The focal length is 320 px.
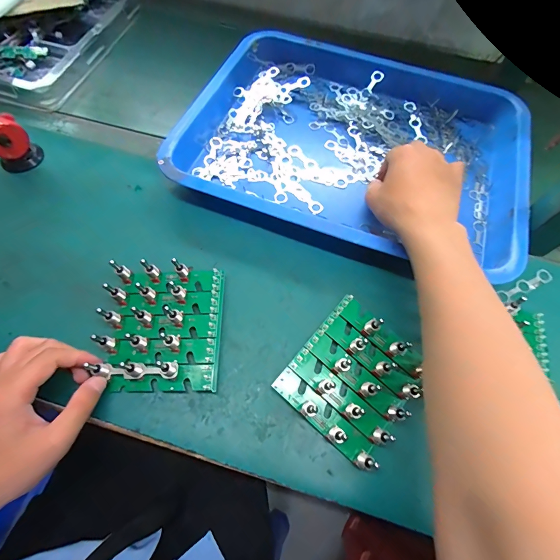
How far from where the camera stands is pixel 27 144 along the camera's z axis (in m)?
0.41

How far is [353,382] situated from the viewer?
313 mm

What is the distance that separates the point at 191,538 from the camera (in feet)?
1.20

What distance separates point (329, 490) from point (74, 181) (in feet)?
1.54

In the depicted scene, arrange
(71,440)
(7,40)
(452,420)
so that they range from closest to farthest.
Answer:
(452,420) → (71,440) → (7,40)

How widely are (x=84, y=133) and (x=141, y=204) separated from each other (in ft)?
0.49

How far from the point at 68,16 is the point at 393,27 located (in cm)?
58.3

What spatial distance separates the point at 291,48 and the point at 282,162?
9.28 inches

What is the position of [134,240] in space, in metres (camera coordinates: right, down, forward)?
(-0.185, -0.051, 0.404)

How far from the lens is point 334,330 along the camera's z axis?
328 mm

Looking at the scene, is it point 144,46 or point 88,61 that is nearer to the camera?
point 88,61

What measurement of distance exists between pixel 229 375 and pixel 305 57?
508 mm

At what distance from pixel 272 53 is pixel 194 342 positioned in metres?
0.48

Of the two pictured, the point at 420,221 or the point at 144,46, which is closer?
the point at 420,221

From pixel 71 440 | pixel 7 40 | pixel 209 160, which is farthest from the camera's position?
pixel 7 40

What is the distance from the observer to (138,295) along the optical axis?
0.35 m

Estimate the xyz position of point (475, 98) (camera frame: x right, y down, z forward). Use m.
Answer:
(0.290, -0.269, 0.472)

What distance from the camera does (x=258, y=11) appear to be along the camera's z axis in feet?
1.98

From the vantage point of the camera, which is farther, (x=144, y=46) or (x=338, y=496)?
(x=144, y=46)

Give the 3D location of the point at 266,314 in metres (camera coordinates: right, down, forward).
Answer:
(-0.015, 0.039, 0.356)

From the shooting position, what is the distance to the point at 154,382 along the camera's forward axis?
310 millimetres

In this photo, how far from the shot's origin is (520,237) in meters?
0.35

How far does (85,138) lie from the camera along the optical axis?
448 millimetres
